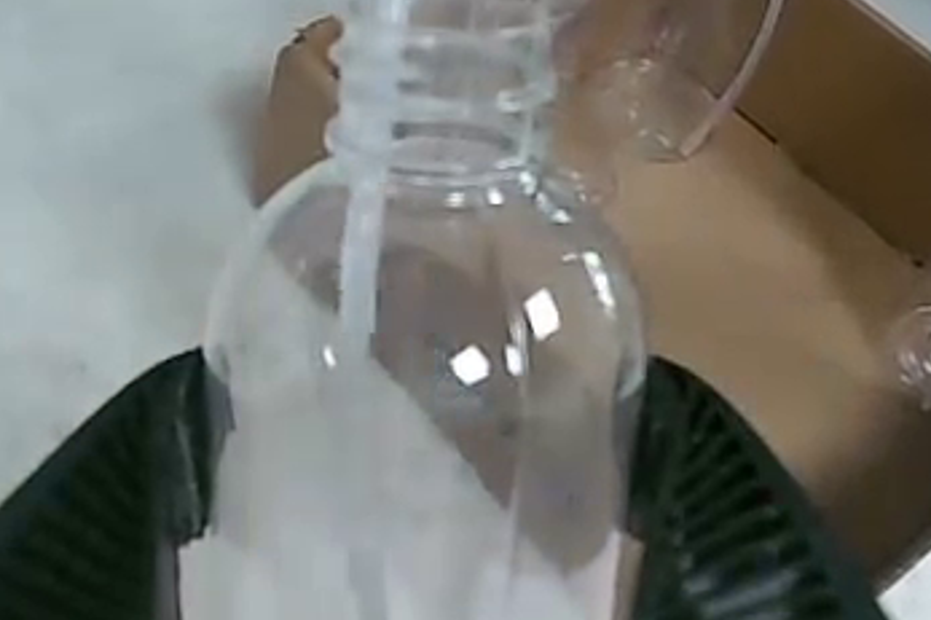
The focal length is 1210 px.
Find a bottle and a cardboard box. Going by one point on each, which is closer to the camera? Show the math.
Bottle: at (422, 487), depth ≈ 12.9 cm
Cardboard box: at (833, 210), depth ≈ 33.6 cm
Compare the depths: 12.9 < 33.6
Answer: bottle
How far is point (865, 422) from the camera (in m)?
0.291
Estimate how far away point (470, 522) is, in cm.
13.1
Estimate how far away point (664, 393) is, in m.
0.126
